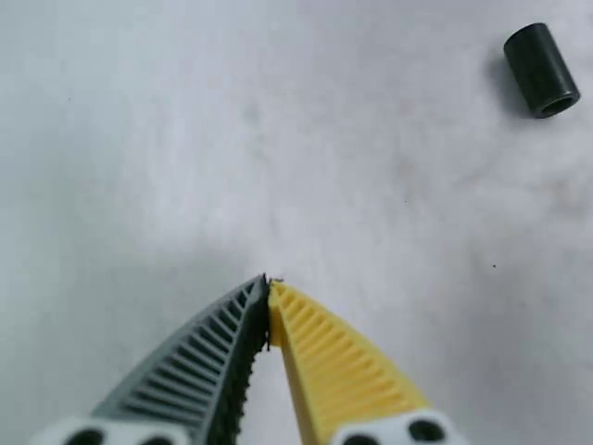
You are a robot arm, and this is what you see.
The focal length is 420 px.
From the lens, the sleeve at (542, 69) is about 6.6 inches away.
The straight-line distance between pixel (249, 187) and the sleeve at (542, 69) is 5.0 inches.
Taking depth into account, pixel (290, 303) and pixel (334, 160) are 3.2 inches apart.
